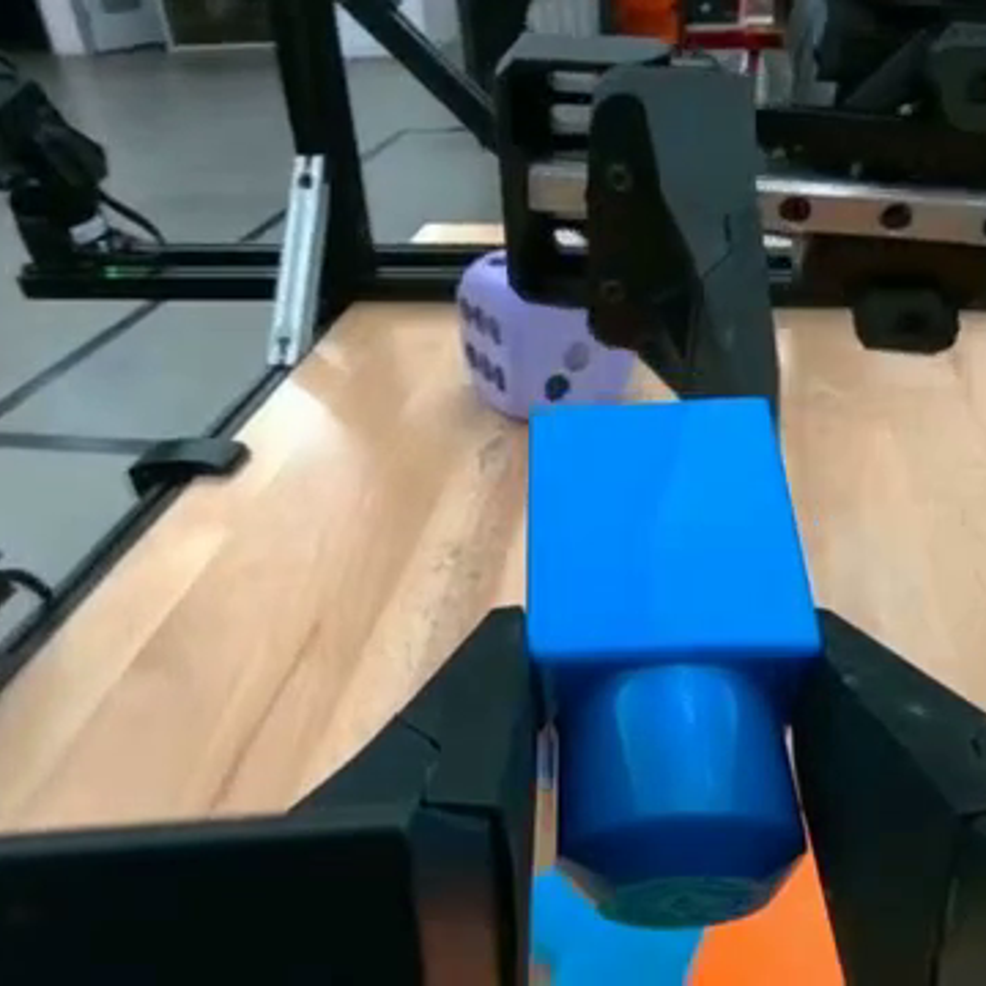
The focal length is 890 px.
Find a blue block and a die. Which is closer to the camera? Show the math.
Blue block: at (672, 606), depth ≈ 9.2 cm
Die: at (538, 360), depth ≈ 47.8 cm
Compare the depths: 9.2 < 47.8
Closer: blue block
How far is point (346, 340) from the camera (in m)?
0.60
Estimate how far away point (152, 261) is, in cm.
71.0
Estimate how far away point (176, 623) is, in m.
0.37
